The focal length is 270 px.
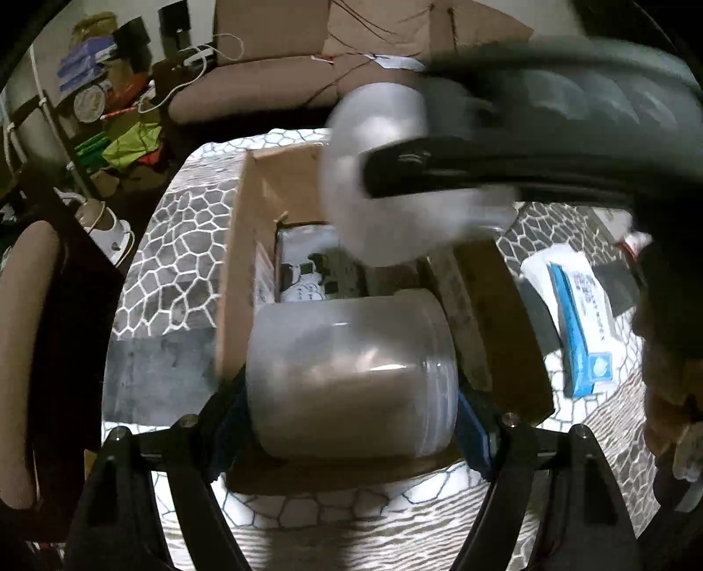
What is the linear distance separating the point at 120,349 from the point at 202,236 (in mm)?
169

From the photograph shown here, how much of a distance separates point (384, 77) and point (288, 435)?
98.5cm

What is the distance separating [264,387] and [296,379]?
12mm

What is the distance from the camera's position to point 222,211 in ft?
1.024

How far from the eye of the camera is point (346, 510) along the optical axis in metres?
0.163

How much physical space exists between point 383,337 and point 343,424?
34 mm

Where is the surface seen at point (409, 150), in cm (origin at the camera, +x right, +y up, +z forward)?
(1.6, 3.8, 6.4)

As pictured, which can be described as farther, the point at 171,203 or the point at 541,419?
the point at 171,203

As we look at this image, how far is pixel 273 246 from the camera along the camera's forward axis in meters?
0.223

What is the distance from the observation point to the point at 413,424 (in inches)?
3.44

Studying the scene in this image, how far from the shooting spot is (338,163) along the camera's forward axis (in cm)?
10.0

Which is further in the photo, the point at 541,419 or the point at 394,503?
the point at 394,503

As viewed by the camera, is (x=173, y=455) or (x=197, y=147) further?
(x=197, y=147)

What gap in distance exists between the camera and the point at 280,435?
8.6cm

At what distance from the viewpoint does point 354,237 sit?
0.108 meters

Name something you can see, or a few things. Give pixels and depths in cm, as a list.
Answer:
- open cardboard box (246, 246): 15.7 cm

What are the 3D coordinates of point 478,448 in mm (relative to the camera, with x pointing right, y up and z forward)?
(40, -48, 68)

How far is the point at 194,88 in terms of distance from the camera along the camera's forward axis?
25.08 inches
